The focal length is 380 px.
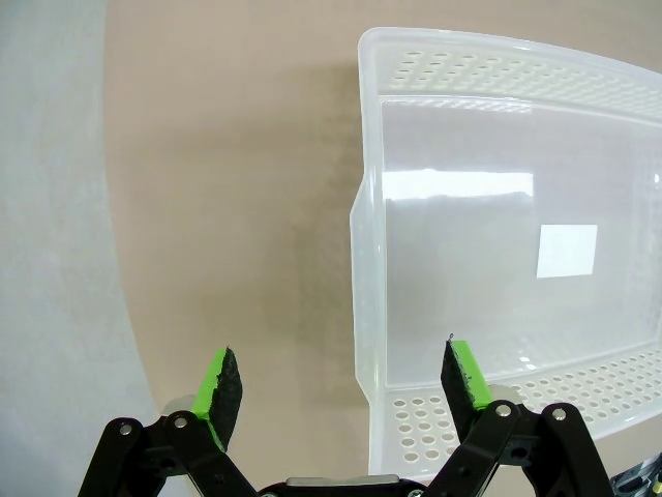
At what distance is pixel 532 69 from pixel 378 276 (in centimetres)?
12.3

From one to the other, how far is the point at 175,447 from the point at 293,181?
0.514 feet

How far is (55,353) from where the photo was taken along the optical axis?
247 millimetres

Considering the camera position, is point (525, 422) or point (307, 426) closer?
point (525, 422)

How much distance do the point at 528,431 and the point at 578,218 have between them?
0.584ft

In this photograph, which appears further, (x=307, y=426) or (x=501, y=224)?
(x=307, y=426)

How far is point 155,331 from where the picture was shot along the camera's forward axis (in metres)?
0.237

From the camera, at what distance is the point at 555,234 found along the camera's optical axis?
21.6 centimetres

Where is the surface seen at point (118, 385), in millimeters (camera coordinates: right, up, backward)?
(-167, -104, -250)

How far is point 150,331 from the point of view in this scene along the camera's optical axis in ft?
0.777

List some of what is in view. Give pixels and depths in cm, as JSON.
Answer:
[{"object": "bare table", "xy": [229, 207], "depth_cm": 21.6}]

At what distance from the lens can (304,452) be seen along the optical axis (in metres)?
0.258

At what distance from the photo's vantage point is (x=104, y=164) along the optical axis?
21.0 cm

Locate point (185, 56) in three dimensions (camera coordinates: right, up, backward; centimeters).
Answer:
(-8.8, 12.0, -19.5)

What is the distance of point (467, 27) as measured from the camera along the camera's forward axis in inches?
7.39

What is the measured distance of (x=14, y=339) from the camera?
0.248 m

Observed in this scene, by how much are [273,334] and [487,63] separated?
0.644 feet

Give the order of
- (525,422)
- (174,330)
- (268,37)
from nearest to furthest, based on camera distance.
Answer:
(525,422) < (268,37) < (174,330)
